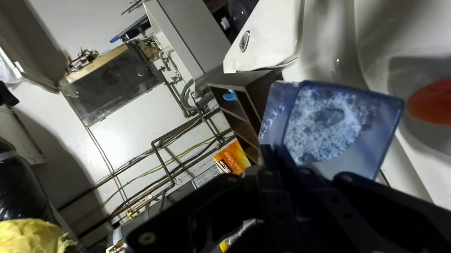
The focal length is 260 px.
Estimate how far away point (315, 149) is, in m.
0.155
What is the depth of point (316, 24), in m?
0.260
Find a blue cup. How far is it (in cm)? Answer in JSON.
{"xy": [368, 146], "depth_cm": 14.8}
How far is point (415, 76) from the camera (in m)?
0.180
